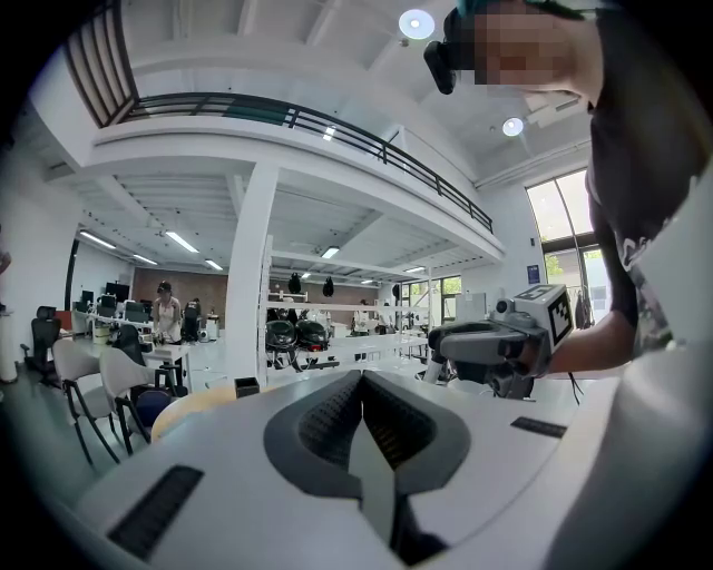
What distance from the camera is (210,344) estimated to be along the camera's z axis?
420.3 centimetres

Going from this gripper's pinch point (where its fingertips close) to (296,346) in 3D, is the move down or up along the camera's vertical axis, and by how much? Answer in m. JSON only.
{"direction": "down", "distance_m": 0.496}

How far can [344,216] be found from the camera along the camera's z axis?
2668 millimetres

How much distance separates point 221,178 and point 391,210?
2243mm

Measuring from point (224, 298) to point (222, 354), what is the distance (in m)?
2.115

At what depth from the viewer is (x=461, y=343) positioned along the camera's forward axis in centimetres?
16.5

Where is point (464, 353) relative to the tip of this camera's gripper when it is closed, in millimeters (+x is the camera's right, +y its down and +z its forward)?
(112, 24, 56)

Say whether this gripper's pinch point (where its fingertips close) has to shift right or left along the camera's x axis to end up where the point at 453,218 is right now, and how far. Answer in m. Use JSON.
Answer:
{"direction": "right", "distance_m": 1.632}

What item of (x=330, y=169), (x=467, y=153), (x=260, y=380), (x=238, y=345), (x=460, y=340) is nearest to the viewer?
(x=460, y=340)

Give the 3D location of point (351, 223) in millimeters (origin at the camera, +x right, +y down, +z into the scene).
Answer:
(-119, -1117, 2895)

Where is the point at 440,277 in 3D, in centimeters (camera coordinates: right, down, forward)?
(298.6, -28.3, 573.0)

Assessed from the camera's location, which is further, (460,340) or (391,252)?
(391,252)

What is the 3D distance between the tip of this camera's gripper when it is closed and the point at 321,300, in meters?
5.612

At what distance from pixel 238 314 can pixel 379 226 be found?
2.660 m

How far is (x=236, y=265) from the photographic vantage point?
1.083 meters

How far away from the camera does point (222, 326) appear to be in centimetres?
487.6

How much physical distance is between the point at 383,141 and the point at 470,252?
3.503m

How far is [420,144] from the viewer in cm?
310.2

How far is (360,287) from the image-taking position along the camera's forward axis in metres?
5.890

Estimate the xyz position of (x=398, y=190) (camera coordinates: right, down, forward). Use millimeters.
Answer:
(509, -1206, 1942)

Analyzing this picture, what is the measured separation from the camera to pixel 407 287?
6551 mm

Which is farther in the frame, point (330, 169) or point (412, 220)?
point (412, 220)

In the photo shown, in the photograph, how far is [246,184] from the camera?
1.743 metres

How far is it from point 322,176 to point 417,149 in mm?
2980

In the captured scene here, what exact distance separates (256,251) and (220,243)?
3.669 meters

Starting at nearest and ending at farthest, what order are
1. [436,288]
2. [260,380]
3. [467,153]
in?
1. [260,380]
2. [467,153]
3. [436,288]

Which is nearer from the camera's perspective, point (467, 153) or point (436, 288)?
point (467, 153)
